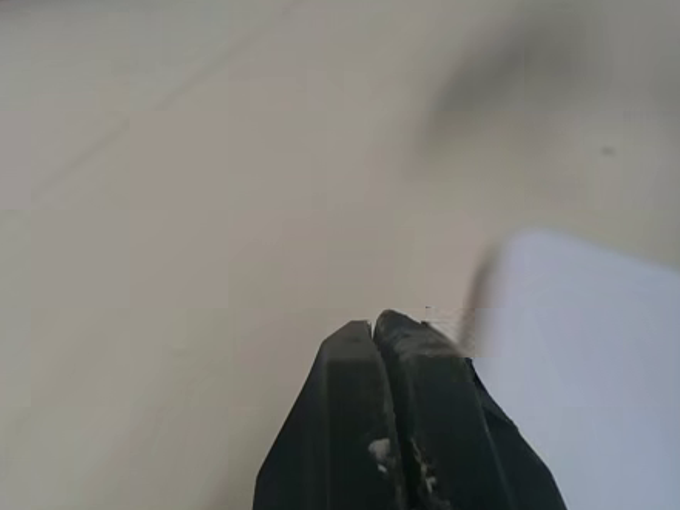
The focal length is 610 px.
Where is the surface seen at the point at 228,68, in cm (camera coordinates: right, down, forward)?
(-6.2, -10.4, 34.3)

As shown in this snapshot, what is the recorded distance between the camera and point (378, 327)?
8.9cm

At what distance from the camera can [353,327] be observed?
89 millimetres

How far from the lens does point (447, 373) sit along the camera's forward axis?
7.2cm

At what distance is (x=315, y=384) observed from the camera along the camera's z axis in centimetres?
7.2

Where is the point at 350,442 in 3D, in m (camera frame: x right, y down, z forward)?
(0.001, 0.020, 0.063)

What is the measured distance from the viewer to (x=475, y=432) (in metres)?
0.065

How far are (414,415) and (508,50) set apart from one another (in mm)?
372

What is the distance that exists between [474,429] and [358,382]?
0.55 inches

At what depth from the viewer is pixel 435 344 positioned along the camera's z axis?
0.077 meters

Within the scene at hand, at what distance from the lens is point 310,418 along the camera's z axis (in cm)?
6.8

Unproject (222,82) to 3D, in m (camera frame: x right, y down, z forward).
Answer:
(-0.064, -0.094, 0.333)

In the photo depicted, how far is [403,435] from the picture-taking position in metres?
0.065

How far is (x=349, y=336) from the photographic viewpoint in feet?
0.272
